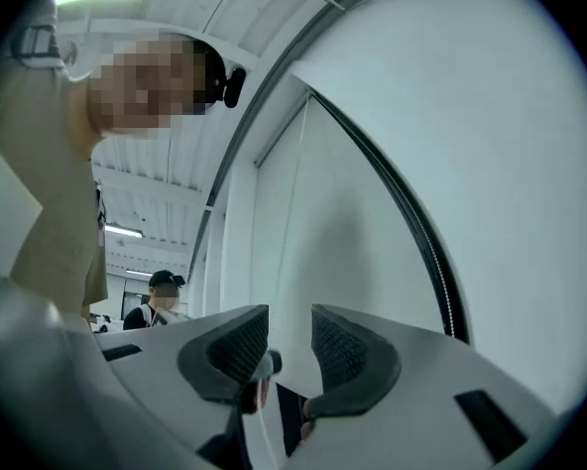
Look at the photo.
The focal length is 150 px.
depth of the point at column 168, row 237
Measure in centimetres.
Somewhere near 261.9 cm.
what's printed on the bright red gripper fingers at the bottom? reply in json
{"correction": "the gripper fingers are black, not bright red, and no print can be seen on them"}
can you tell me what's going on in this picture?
a wide-angle view past a gripper's two jaws shows a person leaning in on the left, another person in a cap further back, and a white wall on the right.
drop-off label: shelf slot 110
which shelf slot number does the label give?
the label gives shelf slot 110.
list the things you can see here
two people, gripper, white wall, ceiling, lights
